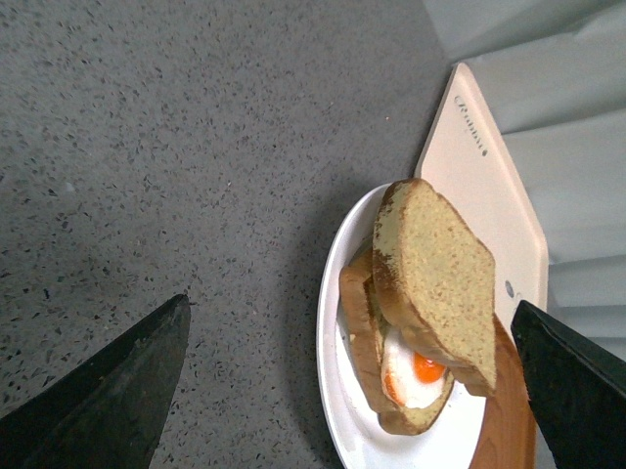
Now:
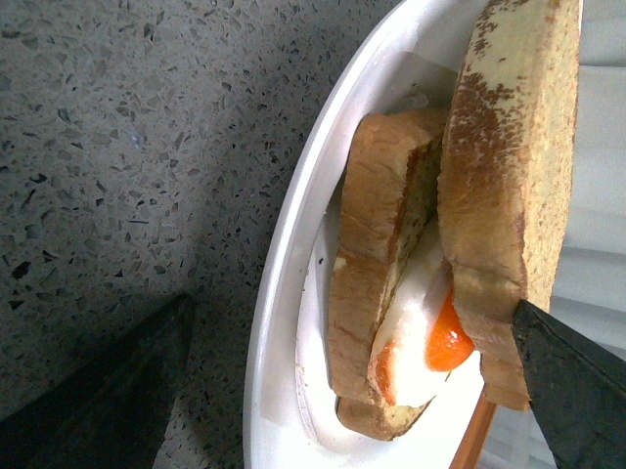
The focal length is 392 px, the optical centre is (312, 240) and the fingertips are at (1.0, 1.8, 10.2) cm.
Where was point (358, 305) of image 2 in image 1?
[368, 356]
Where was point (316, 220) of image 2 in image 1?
[332, 320]
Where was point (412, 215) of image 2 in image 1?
[377, 306]
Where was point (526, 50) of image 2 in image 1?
[393, 236]
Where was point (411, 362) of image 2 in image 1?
[406, 380]
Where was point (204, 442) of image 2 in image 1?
[310, 445]
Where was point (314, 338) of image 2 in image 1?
[353, 380]
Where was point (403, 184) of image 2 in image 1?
[365, 296]
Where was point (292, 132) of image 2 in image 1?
[312, 280]
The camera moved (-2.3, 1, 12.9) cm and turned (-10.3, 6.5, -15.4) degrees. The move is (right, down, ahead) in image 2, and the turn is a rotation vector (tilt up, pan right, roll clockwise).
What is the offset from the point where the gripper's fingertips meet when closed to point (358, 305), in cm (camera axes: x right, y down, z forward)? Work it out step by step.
In image 1: (368, 356)
Lens distortion: small
Corrected for the turn = (368, 356) rotated by (10.3, -6.5, 15.4) degrees = (300, 287)
Disparity in x = 300 - 358 = -58 px
Pixels from centre = 300 - 312 = -12 px
Depth = (focal length * move right - pixels from centre * move ahead) / disparity = (392 * (-2.3) - (-12) * 12.9) / (-58) = (-901.6 - (-154.8)) / (-58) = -746.8 / (-58) = 12.9 cm
Right of the camera = (x - centre x) * depth / focal length = (358 - 312) * 12.9 / 392 = 1.5 cm
Down from the camera = (y - centre y) * depth / focal length = (305 - 240) * 12.9 / 392 = 2.1 cm
From the fingertips = (right, down, depth) - fingertips = (1.5, 2.1, 12.9) - (1.0, 1.8, 10.2) = (0.5, 0.3, 2.7) cm
Is that point where the fingertips would close? no
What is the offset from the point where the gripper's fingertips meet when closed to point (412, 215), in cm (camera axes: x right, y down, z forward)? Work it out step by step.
In image 1: (377, 306)
Lens distortion: small
Corrected for the turn = (377, 306) rotated by (10.3, -6.5, 15.4) degrees = (322, 244)
Disparity in x = 322 - 412 = -90 px
Pixels from centre = 322 - 312 = 10 px
Depth = (focal length * move right - pixels from centre * move ahead) / disparity = (392 * (-2.3) - 10 * 12.9) / (-90) = (-901.6 - 129) / (-90) = -1030.6 / (-90) = 11.5 cm
Right of the camera = (x - centre x) * depth / focal length = (412 - 312) * 11.5 / 392 = 2.9 cm
Down from the camera = (y - centre y) * depth / focal length = (215 - 240) * 11.5 / 392 = -0.7 cm
From the fingertips = (right, down, depth) - fingertips = (2.9, -0.7, 11.5) - (1.0, 1.8, 10.2) = (1.9, -2.5, 1.3) cm
Is that point where the fingertips would close? no
